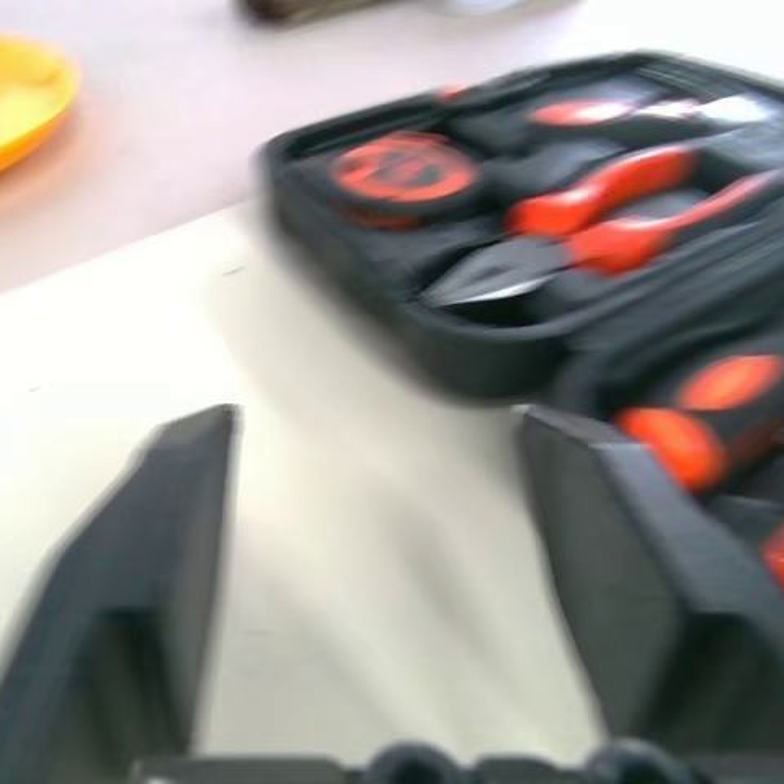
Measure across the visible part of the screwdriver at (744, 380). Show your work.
True size ≈ 2.7 cm
Opposite edges: (720, 346), (780, 432)
Size in the image = √((780 − 720)² + (432 − 346)²) = 105 px
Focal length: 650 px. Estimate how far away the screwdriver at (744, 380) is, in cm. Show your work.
Distance from the camera = focal length × true size / size in the image = 650 × 2.7 / 105 = 16.7 cm
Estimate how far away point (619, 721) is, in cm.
7.9
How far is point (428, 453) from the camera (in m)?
0.172
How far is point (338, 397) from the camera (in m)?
0.186
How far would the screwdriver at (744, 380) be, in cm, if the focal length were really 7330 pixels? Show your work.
Distance from the camera = focal length × true size / size in the image = 7330 × 2.7 / 105 = 188.5 cm
